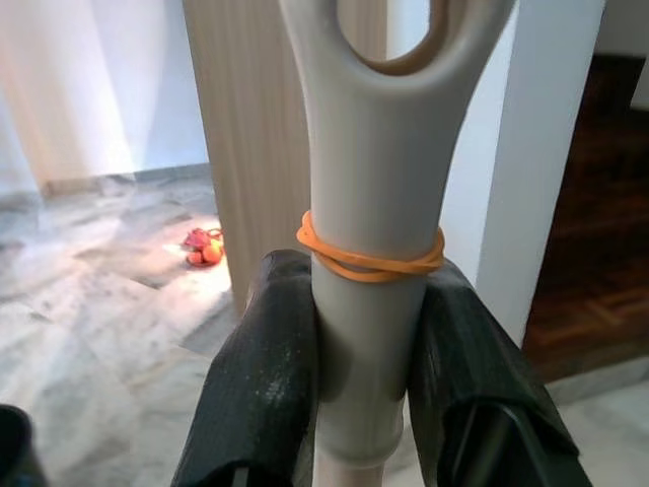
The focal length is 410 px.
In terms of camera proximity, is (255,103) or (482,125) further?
(255,103)

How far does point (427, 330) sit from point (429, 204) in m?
0.02

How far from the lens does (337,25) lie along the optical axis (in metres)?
0.06

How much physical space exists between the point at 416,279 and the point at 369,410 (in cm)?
3.3

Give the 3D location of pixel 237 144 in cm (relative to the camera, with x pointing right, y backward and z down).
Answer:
(-21.3, -97.5, -22.5)

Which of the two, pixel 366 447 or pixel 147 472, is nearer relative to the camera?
pixel 366 447

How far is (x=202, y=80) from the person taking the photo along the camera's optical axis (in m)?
0.90

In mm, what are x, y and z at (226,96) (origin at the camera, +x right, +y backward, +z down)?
(-227, -923, -320)

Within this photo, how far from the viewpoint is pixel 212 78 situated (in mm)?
902

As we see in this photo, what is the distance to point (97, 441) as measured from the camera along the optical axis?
3.295 feet

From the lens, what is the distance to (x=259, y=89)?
0.93 m

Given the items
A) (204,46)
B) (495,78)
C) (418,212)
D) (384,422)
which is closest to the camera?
(418,212)

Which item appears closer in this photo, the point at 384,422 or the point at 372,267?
the point at 372,267

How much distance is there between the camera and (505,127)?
24.76 inches

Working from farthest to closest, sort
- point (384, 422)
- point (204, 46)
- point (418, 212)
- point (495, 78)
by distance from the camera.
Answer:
point (204, 46) > point (495, 78) > point (384, 422) > point (418, 212)

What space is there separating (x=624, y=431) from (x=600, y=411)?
63 millimetres

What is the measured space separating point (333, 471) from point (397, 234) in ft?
0.22

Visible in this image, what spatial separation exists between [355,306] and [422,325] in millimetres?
16

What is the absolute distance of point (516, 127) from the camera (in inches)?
24.77

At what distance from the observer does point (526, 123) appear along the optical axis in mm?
628

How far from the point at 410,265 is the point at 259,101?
3.108 ft

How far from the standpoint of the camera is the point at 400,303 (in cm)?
6.8

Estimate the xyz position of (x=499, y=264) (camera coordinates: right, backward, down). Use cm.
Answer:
(31.6, -76.6, 4.4)
